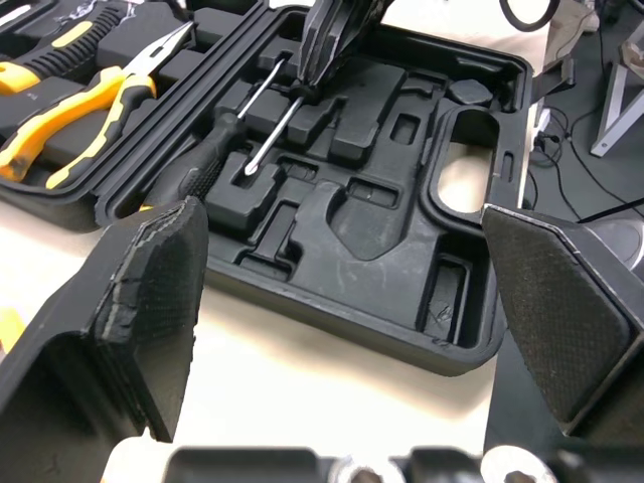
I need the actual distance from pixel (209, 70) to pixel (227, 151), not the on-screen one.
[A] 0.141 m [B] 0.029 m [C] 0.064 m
[C] 0.064 m
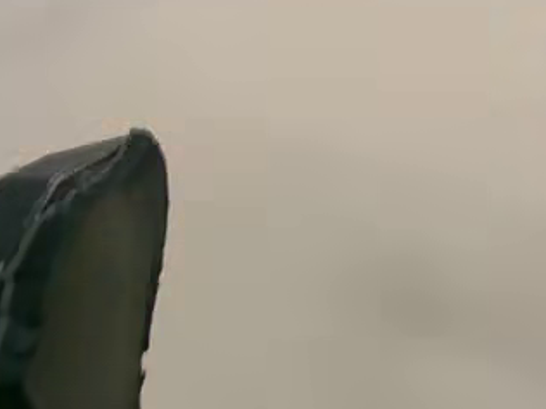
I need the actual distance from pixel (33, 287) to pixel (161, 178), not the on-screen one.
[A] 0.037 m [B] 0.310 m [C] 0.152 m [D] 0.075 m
[A] 0.037 m
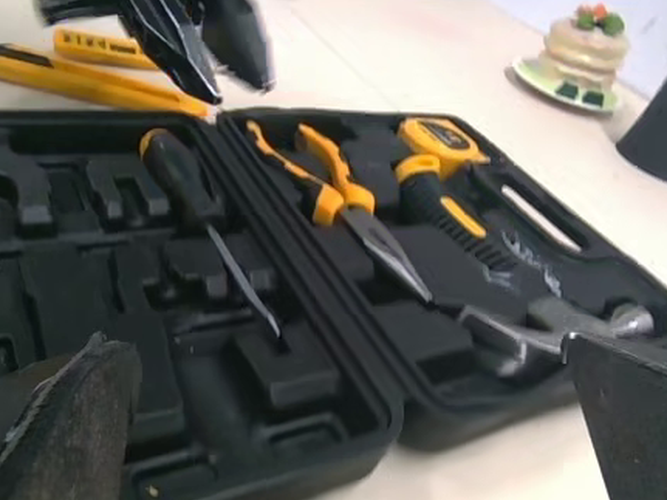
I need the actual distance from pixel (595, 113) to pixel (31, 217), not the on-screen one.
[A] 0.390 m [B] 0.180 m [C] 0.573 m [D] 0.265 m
[C] 0.573 m
